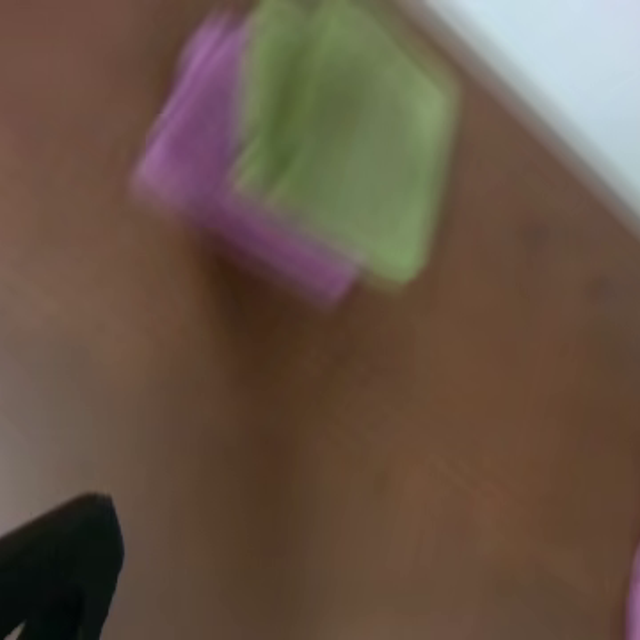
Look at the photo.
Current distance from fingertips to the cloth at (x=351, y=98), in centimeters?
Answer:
about 29.5 centimeters
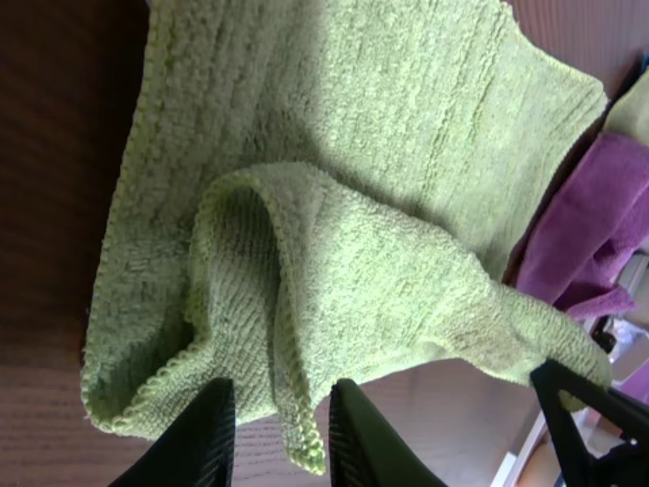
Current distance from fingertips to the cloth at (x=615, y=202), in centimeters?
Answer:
about 36.3 centimeters
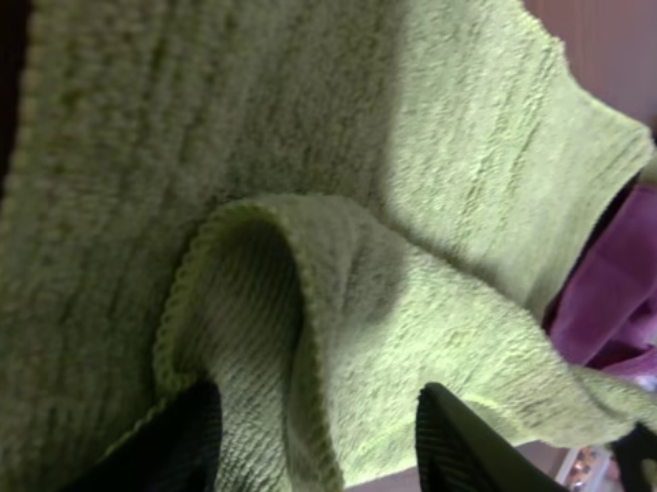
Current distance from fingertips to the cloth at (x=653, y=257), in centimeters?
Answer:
about 33.1 centimeters
